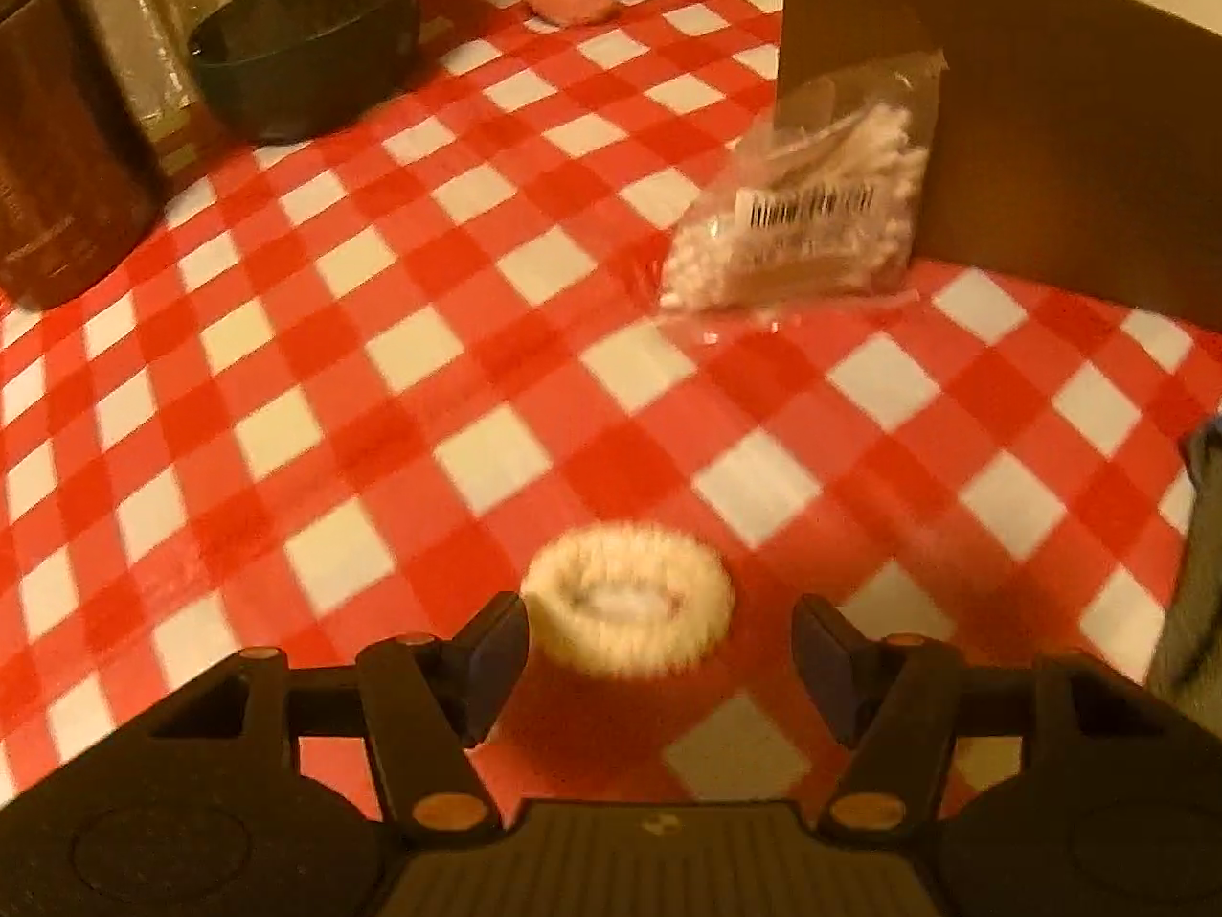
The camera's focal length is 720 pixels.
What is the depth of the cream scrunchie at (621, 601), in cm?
17.8
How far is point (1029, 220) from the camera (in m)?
0.211
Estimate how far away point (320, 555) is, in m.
0.187
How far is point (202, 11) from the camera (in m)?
0.229
